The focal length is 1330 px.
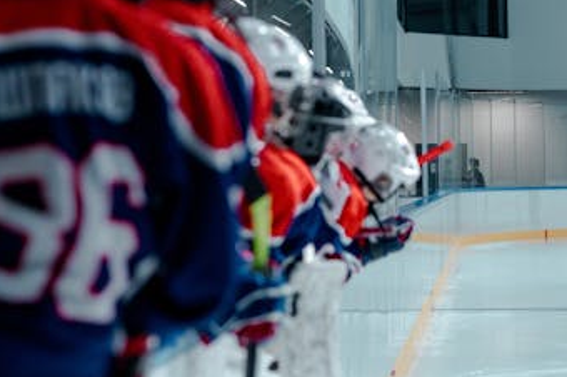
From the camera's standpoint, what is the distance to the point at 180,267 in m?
1.42

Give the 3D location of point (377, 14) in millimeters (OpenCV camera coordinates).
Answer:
(436, -808, 6144)

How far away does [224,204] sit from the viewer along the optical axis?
1.41 metres

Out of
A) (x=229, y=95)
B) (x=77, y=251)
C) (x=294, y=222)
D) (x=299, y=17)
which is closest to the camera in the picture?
(x=77, y=251)

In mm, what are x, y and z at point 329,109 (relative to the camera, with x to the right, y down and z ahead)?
(81, -141, 2364)

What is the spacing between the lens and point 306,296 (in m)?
2.20

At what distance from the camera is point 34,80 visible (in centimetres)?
125

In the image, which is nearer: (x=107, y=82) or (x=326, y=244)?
(x=107, y=82)

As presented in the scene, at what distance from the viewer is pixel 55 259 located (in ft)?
4.08

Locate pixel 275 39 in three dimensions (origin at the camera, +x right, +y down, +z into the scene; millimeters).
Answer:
(-13, -249, 2223)

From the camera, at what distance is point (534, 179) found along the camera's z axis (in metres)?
22.0

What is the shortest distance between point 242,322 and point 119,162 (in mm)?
638

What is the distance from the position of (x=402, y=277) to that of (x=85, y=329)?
21.5ft

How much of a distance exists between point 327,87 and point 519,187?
16.8 meters

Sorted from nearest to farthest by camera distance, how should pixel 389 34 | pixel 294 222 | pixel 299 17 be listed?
pixel 294 222, pixel 299 17, pixel 389 34

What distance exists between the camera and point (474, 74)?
21.7 metres

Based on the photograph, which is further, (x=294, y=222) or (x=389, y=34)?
(x=389, y=34)

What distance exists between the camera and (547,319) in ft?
33.1

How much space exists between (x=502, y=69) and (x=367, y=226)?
62.3ft

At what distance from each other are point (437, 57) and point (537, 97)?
270 centimetres

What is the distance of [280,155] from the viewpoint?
2.33 metres

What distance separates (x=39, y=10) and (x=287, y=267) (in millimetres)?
1111

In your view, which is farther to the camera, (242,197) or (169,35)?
(242,197)
